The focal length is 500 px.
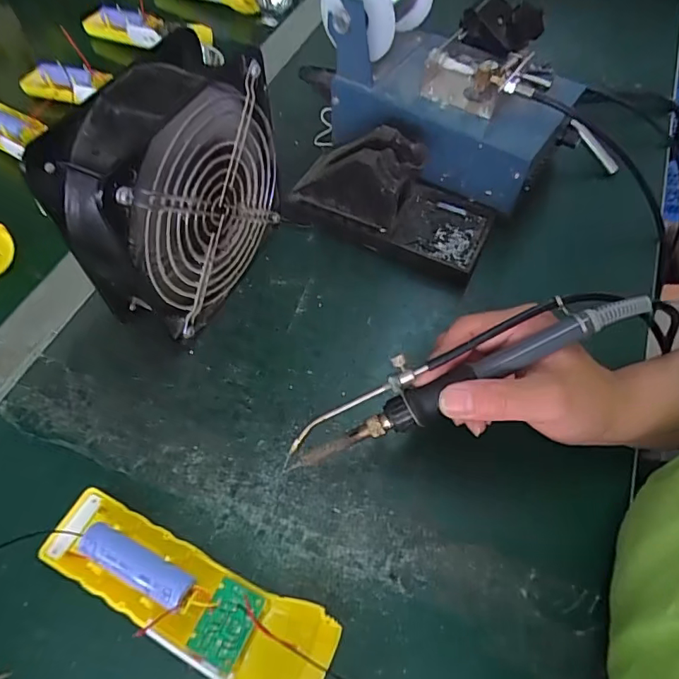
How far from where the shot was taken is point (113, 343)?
1.183ft

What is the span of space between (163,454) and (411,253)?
228 mm

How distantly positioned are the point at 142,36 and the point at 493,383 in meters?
0.60

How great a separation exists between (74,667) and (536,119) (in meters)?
0.46

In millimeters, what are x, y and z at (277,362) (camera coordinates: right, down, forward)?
(-45, 16, 358)

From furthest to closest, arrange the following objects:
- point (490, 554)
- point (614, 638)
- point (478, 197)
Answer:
point (478, 197)
point (490, 554)
point (614, 638)

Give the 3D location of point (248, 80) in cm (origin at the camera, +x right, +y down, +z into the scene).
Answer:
(-5.8, -16.3, 31.6)

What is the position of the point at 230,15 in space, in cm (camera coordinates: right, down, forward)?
(-15.1, -44.9, 69.4)

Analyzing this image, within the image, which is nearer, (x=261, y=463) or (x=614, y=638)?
(x=614, y=638)

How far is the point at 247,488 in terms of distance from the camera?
310 mm

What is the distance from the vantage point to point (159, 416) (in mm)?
335

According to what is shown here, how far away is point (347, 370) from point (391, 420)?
3.22 inches

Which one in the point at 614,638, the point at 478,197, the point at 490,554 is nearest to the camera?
the point at 614,638

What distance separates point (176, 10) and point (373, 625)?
834 mm

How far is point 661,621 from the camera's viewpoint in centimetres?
21.0

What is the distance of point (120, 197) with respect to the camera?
0.817 ft

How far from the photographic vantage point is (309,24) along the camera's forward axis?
0.58 metres

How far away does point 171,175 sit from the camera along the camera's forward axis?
0.28m

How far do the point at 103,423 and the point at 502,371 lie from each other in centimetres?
25.7

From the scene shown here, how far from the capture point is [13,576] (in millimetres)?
282

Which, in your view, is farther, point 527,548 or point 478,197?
point 478,197

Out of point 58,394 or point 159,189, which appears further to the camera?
point 58,394

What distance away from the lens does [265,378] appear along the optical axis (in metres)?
0.35
